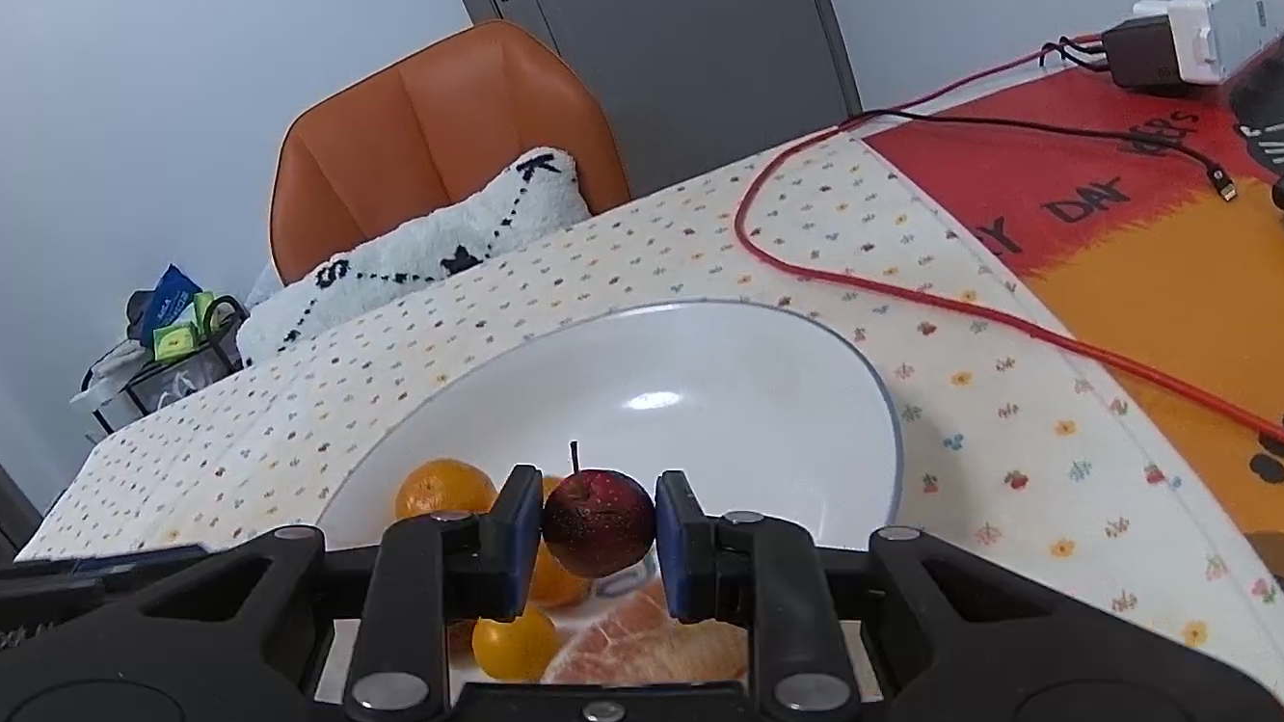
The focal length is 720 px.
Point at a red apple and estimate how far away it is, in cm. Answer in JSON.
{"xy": [596, 521], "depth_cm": 12.5}
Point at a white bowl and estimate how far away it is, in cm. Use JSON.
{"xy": [773, 414], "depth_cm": 24.3}
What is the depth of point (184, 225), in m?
1.899
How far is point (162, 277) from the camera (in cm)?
187.8
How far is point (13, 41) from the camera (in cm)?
156.1
